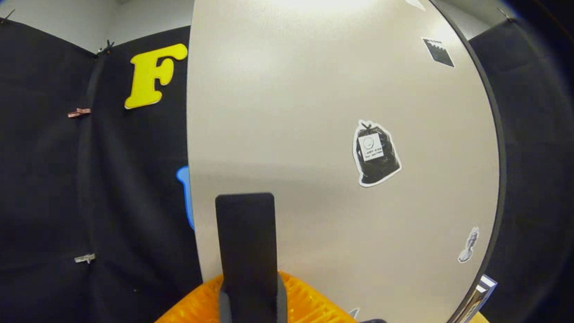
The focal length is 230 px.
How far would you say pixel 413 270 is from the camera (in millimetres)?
174

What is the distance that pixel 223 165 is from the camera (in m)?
0.14

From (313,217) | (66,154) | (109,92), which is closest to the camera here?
(313,217)

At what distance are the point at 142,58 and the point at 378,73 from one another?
3.007 feet

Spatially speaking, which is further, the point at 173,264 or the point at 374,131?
the point at 173,264

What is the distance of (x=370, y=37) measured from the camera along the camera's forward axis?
0.17 metres

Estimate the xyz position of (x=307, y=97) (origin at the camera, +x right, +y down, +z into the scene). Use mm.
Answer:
(17, -54, 160)

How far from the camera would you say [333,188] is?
16.1 centimetres

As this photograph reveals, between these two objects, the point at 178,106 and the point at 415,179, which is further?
the point at 178,106

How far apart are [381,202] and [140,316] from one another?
0.98 metres

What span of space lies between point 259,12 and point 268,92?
0.10 m

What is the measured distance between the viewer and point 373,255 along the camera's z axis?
0.17m

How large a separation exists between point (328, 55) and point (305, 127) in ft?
0.25

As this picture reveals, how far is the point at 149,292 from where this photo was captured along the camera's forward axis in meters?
0.58

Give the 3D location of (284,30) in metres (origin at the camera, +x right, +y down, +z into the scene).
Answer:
(0.003, -0.126, 0.160)

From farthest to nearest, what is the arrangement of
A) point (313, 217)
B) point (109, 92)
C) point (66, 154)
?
point (109, 92), point (66, 154), point (313, 217)

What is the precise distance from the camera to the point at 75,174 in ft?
1.70

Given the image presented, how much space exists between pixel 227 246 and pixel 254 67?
14.0 cm

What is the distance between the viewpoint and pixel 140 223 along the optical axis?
607mm

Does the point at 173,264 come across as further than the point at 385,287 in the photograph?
Yes

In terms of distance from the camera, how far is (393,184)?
17.2 centimetres

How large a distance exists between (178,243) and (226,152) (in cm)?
70.2

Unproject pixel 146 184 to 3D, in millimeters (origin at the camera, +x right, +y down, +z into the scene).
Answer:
(-475, 84, 648)
